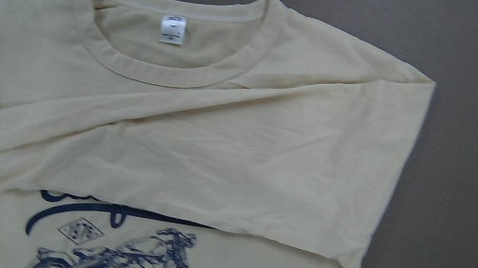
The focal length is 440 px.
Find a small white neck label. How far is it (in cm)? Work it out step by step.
Location: (173, 30)
Edges: (171, 43), (174, 16)
Span in the image = √((174 - 171)² + (43 - 16)²) = 27 px
True span ≈ 2.5 cm
Depth = focal length × true span / span in the image = 440 × 2.5 / 27 = 40.7 cm
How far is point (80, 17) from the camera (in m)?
0.394
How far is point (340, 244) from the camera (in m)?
0.358
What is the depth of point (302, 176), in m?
0.369
